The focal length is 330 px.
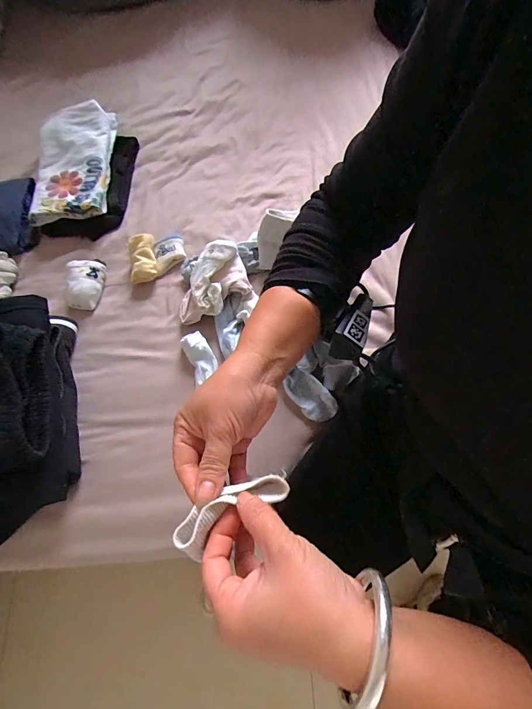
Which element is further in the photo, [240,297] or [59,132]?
[59,132]

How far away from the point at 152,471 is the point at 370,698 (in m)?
0.401

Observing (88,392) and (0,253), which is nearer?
(88,392)

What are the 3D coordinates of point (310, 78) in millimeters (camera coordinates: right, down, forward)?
(96, -602, 722)

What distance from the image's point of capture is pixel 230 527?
0.236m

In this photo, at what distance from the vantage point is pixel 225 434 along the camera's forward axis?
249mm

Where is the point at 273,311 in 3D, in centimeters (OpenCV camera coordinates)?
(0.7, -3.9, 30.0)

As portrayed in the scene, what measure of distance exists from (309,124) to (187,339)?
1.728 ft

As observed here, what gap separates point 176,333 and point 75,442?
218 millimetres

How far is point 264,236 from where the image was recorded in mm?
542

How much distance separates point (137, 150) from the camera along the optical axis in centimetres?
65.7

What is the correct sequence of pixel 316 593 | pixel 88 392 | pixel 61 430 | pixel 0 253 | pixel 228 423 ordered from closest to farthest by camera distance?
pixel 316 593 < pixel 228 423 < pixel 61 430 < pixel 88 392 < pixel 0 253

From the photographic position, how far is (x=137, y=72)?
2.233 ft

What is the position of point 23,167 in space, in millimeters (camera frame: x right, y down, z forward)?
(-510, -393, 696)

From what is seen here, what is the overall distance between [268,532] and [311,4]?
40.97 inches

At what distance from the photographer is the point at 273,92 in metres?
0.705

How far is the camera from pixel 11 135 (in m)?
0.641

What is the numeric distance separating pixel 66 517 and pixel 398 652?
47.5 centimetres

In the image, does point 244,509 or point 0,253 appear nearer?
point 244,509

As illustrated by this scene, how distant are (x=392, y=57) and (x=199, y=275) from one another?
61.4 centimetres

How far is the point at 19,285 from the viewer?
1.941 ft

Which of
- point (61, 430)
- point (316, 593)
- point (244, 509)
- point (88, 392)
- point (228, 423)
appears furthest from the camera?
point (88, 392)

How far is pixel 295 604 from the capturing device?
0.175m
